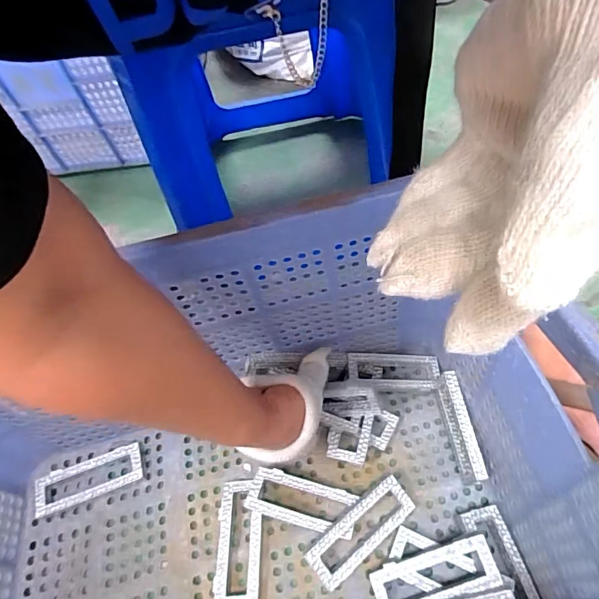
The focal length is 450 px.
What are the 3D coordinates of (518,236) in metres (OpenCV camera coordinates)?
(0.057, -0.016, 0.110)

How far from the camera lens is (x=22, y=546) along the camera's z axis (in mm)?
506

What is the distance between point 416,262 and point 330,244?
0.212 metres

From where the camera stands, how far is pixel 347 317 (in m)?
0.467

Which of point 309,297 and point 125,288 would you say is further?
point 309,297

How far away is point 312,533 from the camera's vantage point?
1.551ft

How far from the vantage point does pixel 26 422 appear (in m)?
0.482

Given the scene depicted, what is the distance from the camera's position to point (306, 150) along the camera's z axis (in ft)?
2.733

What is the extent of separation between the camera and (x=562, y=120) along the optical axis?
0.104m

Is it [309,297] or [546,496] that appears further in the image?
[309,297]

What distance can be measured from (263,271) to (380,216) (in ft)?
0.349

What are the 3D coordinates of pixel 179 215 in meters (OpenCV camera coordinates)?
(-0.144, -0.105, 0.572)

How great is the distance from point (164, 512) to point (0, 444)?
17.9cm

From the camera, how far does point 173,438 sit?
1.798 ft

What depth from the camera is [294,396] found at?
0.424 meters

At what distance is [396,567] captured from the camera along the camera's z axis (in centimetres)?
41.6

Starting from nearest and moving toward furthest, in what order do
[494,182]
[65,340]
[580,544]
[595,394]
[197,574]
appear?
[494,182] → [65,340] → [595,394] → [580,544] → [197,574]

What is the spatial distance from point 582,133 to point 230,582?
1.619 feet

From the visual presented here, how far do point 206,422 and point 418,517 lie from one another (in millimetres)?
272

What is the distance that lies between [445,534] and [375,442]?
0.112 m

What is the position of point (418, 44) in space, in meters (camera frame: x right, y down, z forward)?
(0.090, -0.190, 0.321)

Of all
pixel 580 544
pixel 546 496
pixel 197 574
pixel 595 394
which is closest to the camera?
pixel 595 394

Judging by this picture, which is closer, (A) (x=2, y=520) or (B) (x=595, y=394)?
(B) (x=595, y=394)
